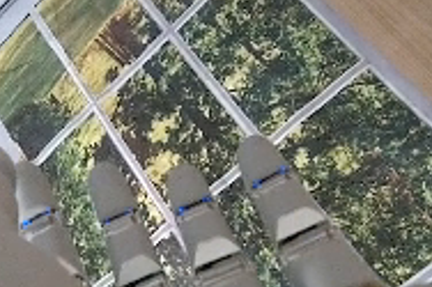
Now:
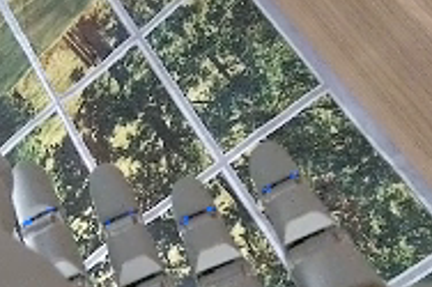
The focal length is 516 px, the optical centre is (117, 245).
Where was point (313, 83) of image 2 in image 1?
[353, 60]
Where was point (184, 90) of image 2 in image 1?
[221, 80]
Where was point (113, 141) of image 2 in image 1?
[152, 136]
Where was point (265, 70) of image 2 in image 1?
[302, 51]
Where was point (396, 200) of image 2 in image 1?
out of view
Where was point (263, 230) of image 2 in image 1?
hidden
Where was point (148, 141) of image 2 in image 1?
[187, 132]
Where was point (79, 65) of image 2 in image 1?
[113, 65]
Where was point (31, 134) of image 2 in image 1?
[69, 136]
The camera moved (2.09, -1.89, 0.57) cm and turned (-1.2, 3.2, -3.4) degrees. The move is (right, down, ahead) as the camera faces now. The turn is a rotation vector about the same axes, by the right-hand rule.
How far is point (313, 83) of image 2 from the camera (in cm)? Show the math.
Match in image 1: (353, 60)
Lens distortion: small, but non-square pixels can throw off triangulation
Estimated depth ≈ 56.9 cm
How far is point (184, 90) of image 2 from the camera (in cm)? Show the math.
Match in image 1: (221, 80)
Lens distortion: small, but non-square pixels can throw off triangulation
Estimated depth ≈ 62.6 cm
